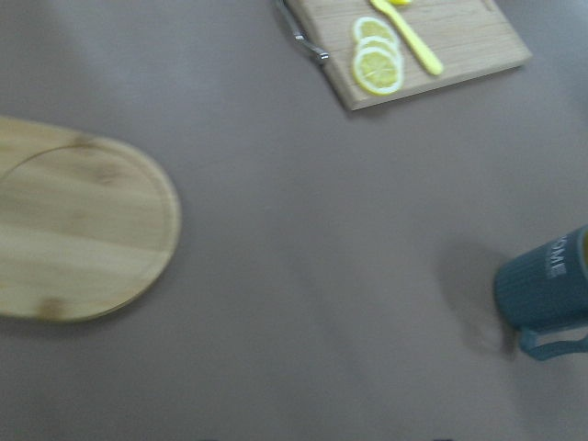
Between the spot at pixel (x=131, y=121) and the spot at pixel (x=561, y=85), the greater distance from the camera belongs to the spot at pixel (x=561, y=85).
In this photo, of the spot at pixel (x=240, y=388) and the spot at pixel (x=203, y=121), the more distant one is the spot at pixel (x=203, y=121).
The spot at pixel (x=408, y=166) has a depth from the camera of 444 millimeters.
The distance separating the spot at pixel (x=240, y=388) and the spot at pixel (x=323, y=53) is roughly 335 millimeters.
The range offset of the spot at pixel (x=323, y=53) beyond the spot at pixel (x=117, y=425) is 182 millimeters.
